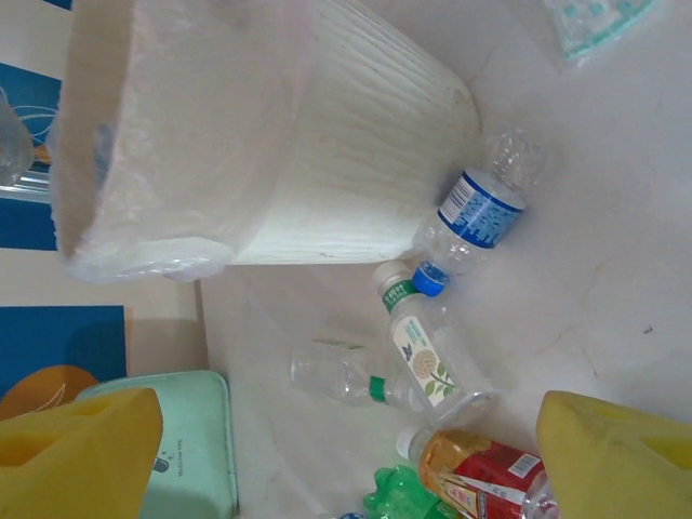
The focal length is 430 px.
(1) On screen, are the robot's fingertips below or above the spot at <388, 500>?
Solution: above
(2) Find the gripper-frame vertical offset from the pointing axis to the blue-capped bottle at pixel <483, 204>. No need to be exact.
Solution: 4 cm down
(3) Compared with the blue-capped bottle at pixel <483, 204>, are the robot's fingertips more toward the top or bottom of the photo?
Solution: bottom
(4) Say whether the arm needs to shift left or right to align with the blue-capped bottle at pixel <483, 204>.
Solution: right
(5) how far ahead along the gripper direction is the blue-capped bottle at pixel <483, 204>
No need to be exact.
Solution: approx. 24 cm
